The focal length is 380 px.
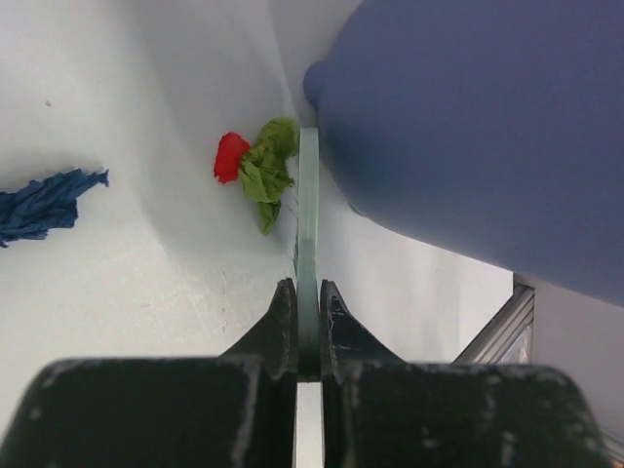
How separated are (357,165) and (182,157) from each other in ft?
0.377

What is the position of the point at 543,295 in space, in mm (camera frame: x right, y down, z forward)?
(426, 110, 706)

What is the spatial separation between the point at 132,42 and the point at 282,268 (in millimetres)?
186

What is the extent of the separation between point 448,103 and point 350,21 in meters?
0.112

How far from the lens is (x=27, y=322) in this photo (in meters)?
0.209

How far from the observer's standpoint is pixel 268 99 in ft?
0.889

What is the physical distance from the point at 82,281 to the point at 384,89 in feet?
0.682

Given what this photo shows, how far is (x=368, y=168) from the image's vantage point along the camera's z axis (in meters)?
0.253

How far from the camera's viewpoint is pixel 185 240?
0.840 ft

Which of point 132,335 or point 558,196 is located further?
point 132,335

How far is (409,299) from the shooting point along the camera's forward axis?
1.473 feet

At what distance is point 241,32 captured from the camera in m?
0.247

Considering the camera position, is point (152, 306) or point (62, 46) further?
point (152, 306)

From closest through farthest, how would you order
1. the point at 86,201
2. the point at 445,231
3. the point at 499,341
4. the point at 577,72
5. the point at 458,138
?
1. the point at 577,72
2. the point at 458,138
3. the point at 86,201
4. the point at 445,231
5. the point at 499,341

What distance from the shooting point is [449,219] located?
22.4cm

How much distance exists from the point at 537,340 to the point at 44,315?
82.9 centimetres

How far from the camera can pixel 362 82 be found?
0.230 m

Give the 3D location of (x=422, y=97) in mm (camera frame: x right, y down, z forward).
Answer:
(56, -72, 197)

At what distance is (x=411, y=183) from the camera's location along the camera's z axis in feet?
0.748

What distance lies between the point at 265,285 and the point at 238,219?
0.062 meters

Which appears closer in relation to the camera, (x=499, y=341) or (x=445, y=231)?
(x=445, y=231)

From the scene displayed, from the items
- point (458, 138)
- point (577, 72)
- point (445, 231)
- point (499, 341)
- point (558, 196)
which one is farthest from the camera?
point (499, 341)

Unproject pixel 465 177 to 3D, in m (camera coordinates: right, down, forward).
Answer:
(0.077, -0.030, 0.194)
